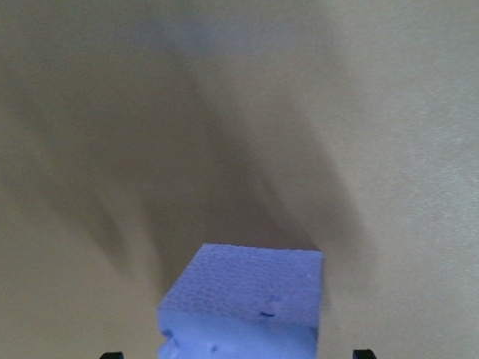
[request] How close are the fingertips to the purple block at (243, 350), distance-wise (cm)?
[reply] 2.9
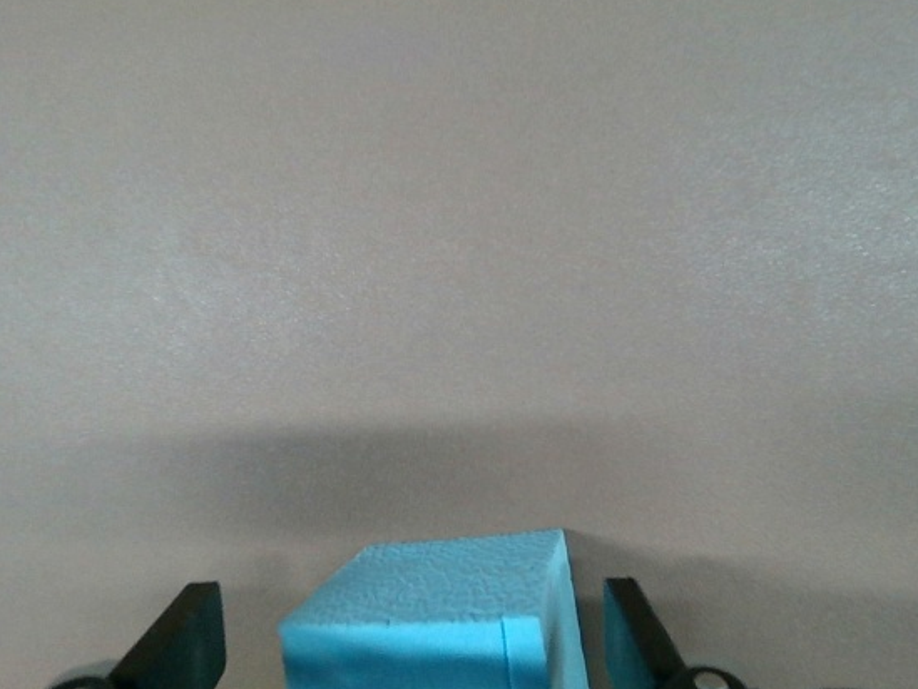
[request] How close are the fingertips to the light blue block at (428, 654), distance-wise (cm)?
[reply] 3.9
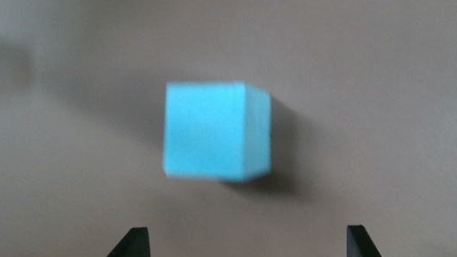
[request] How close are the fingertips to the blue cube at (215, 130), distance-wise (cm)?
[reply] 7.7
